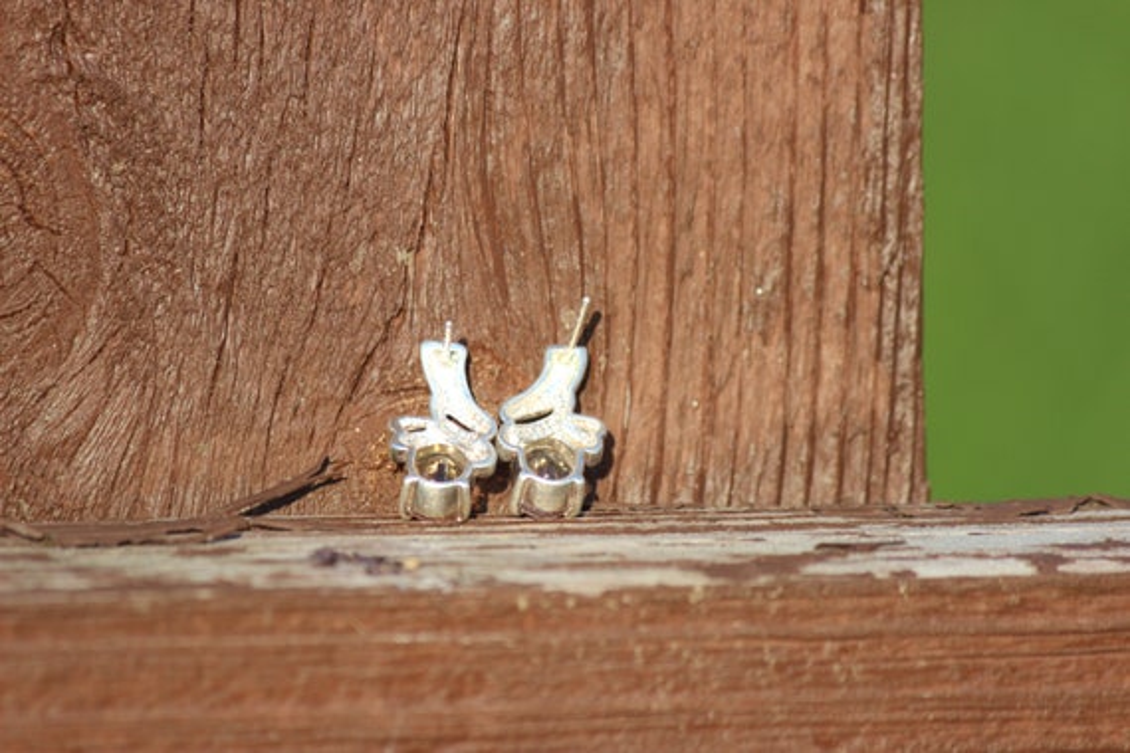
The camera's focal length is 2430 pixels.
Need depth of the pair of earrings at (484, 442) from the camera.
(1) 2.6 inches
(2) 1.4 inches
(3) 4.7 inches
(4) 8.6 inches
4
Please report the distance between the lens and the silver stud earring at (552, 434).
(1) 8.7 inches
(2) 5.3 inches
1
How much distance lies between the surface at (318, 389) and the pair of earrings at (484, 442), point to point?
0.6 inches
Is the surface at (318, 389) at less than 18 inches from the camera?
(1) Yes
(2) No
1
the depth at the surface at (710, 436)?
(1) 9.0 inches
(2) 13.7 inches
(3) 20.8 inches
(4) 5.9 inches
1
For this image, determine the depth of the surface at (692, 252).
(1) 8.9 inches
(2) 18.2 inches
1
